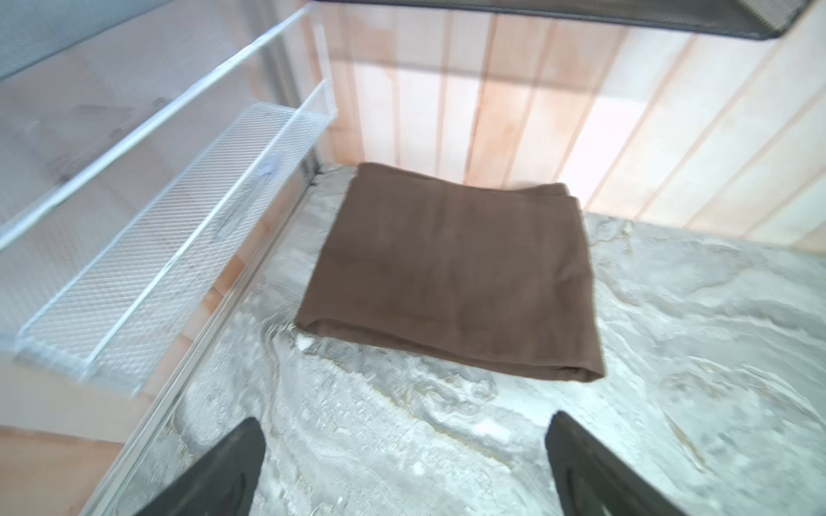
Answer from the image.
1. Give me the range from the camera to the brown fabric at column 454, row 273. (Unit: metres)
0.361m
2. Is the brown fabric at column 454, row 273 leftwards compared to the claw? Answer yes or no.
no
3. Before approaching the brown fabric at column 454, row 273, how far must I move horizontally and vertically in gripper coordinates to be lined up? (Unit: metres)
right 0.066m, down 0.082m
